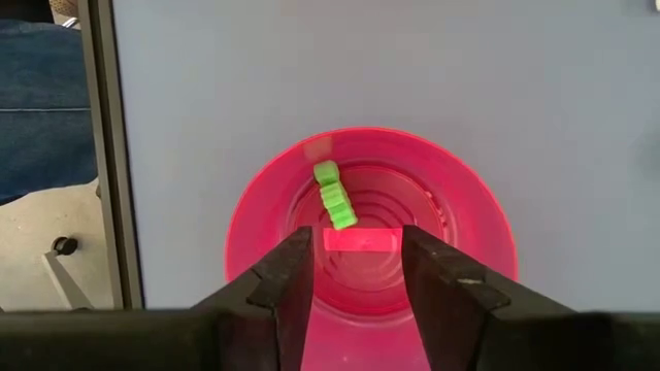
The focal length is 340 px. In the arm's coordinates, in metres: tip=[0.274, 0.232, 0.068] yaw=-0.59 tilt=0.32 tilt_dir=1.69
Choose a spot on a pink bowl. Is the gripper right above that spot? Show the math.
Pink bowl: at (410, 186)
Going straight down, the gripper lands at: (376, 204)
Offset right in the image ~ 0.017 m
Offset up in the image ~ 0.010 m
Image right, in the arm's axes = (cos(yaw), sin(yaw)) = (cos(-0.59), sin(-0.59)) = (0.831, -0.556)
Image up, in the arm's axes = (-sin(yaw), cos(yaw)) = (0.556, 0.831)
Move = offset right * image right + offset up * image up = 0.017 * (0.831, -0.556) + 0.010 * (0.556, 0.831) = (0.020, -0.001) m
New position = tip + move = (0.274, 0.232) + (0.020, -0.001) = (0.294, 0.231) m
Length of the move = sqrt(0.020**2 + (-0.001)**2) = 0.02002 m
Lined up (within 0.02 m)? 0.02002 >= 0.02, so no
